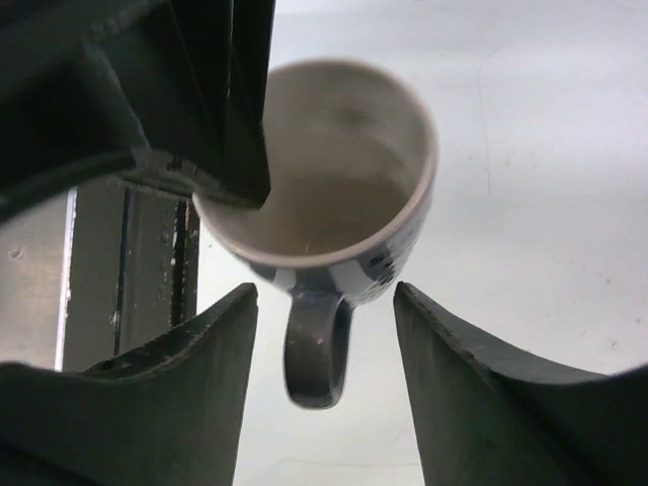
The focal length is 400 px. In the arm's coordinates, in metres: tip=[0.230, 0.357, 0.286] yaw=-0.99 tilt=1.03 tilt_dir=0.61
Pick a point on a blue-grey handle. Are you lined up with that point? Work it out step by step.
Blue-grey handle: pixel (316, 349)
Where the gripper would land if lowered vertically: (325, 290)
Offset right in the picture ≈ -0.001 m
Offset up in the picture ≈ -0.017 m
Picture right, in the arm's axes = (cos(yaw), sin(yaw)) = (cos(-0.99), sin(-0.99)) = (0.549, -0.836)
Picture up, in the arm's axes = (-sin(yaw), cos(yaw)) = (0.836, 0.549)
Move = offset right × picture right + offset up × picture up = -0.001 × (0.549, -0.836) + (-0.017) × (0.836, 0.549) = (-0.015, -0.008) m
Goal = tip + move = (0.230, 0.357) + (-0.015, -0.008) = (0.215, 0.349) m
Length of the move = √((-0.015)² + (-0.008)²) = 0.017 m
Lined up (within 0.02 m)? 0.017 < 0.02, so yes
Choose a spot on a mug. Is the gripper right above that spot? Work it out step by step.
Mug: pixel (351, 147)
Where the gripper would land if lowered vertically: (325, 290)
Offset right in the picture ≈ 0.010 m
Offset up in the picture ≈ 0.052 m
Picture right, in the arm's axes = (cos(yaw), sin(yaw)) = (cos(-0.99), sin(-0.99)) = (0.549, -0.836)
Picture up, in the arm's axes = (-sin(yaw), cos(yaw)) = (0.836, 0.549)
Move = offset right × picture right + offset up × picture up = 0.010 × (0.549, -0.836) + 0.052 × (0.836, 0.549) = (0.049, 0.020) m
Goal = tip + move = (0.230, 0.357) + (0.049, 0.020) = (0.279, 0.377) m
Length of the move = √(0.049² + 0.020²) = 0.053 m
Lined up (within 0.02 m)? 0.053 ≥ 0.02, so no
